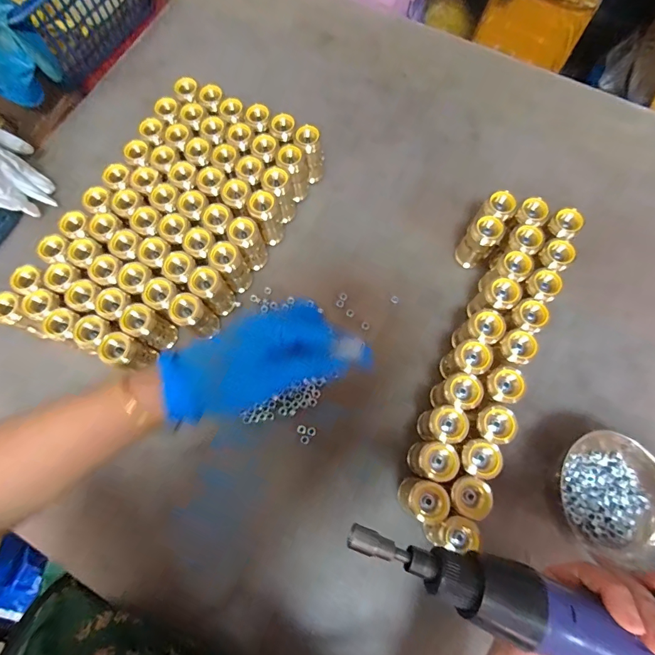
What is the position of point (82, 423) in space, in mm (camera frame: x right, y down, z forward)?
(-157, 61, 238)

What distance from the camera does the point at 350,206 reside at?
43.7 cm

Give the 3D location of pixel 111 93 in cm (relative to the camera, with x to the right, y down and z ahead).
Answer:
(-29.2, -31.6, 50.4)

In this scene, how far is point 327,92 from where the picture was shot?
477 mm

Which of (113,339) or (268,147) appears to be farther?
(268,147)

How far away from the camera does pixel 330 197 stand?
0.443 metres

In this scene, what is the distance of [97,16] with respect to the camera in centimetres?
46.8

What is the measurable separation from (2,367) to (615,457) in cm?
62.4

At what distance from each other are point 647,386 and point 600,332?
6.6cm

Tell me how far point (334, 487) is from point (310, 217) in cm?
29.7

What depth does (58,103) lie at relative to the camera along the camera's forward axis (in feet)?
1.634

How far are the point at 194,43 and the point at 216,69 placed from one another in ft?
0.203

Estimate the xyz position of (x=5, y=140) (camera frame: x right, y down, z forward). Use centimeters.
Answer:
(-37.5, -21.9, 43.5)

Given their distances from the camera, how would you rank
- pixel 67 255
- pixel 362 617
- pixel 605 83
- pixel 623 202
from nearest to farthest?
pixel 362 617
pixel 67 255
pixel 623 202
pixel 605 83

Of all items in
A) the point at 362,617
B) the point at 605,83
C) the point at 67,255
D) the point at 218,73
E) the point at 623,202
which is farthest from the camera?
the point at 605,83

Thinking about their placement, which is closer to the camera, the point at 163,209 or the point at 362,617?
the point at 362,617

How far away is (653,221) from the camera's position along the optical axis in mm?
416

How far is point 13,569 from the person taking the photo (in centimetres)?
75.6

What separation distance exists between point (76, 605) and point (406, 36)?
734mm

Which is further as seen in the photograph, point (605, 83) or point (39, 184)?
point (605, 83)

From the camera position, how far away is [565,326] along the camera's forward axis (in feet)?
1.306

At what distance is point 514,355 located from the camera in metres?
0.343

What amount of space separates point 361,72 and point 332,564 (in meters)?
0.565
